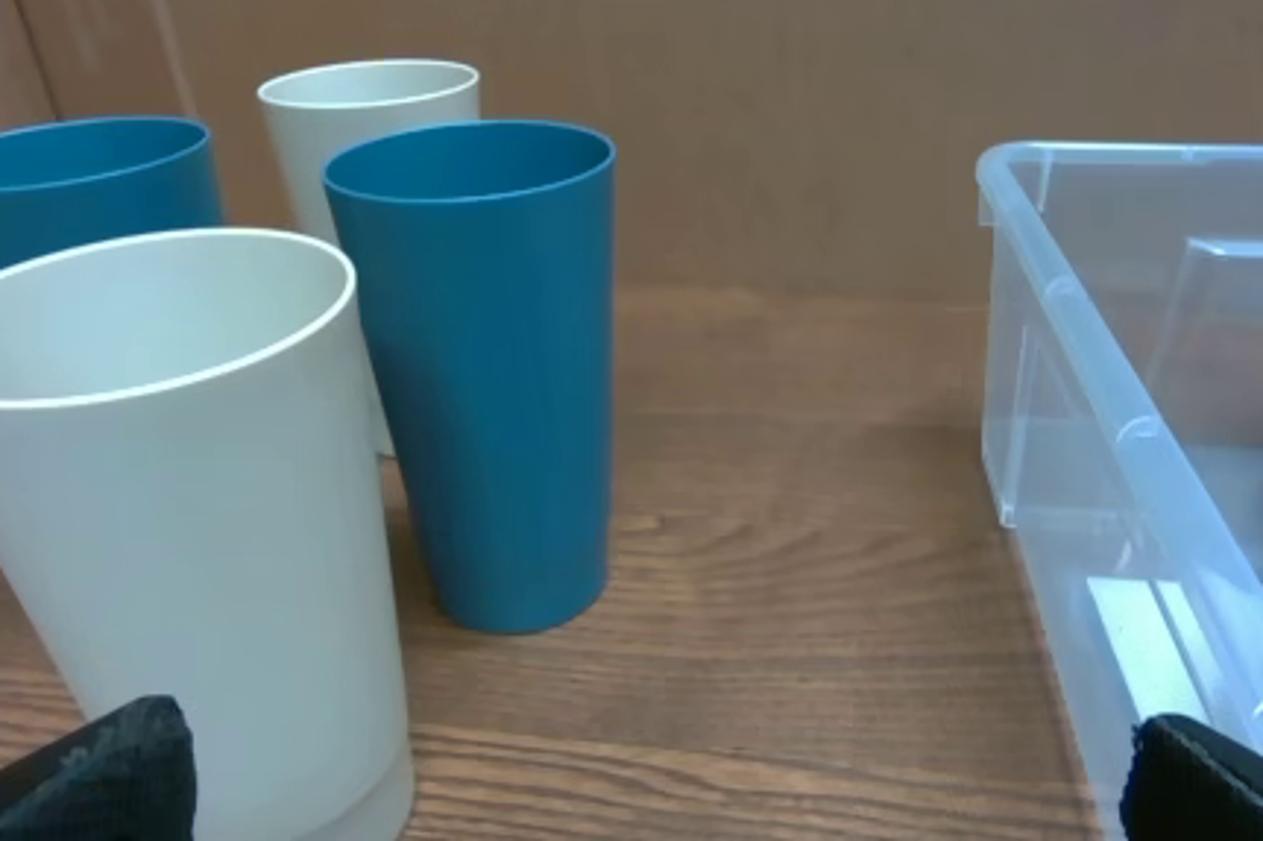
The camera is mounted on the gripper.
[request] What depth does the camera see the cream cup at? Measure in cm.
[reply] 18.6
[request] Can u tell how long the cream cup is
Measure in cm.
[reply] 17.7
